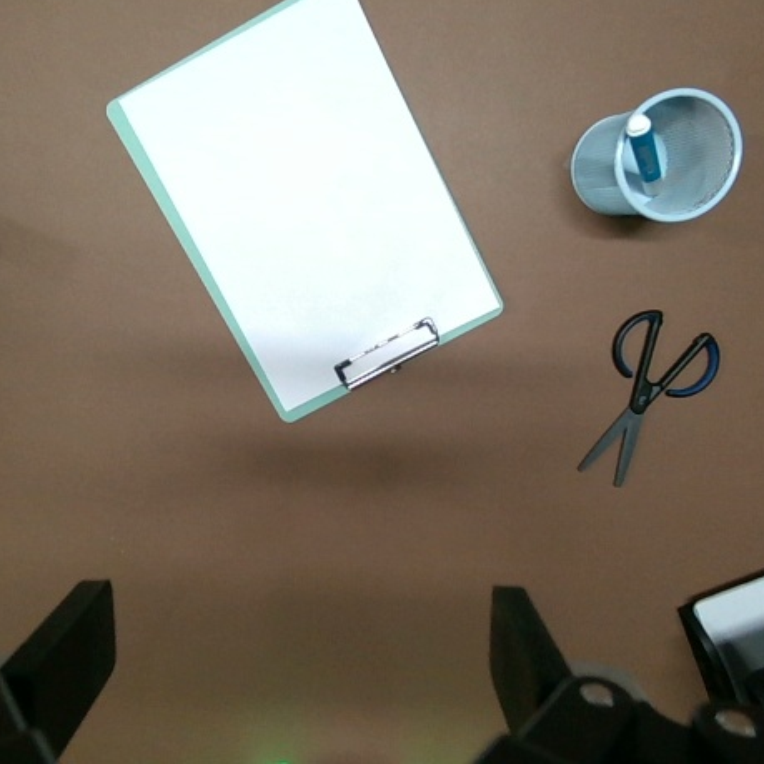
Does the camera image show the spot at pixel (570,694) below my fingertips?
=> yes
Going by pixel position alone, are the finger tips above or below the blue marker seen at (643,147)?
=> below
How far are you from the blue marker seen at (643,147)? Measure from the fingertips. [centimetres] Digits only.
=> 42.2
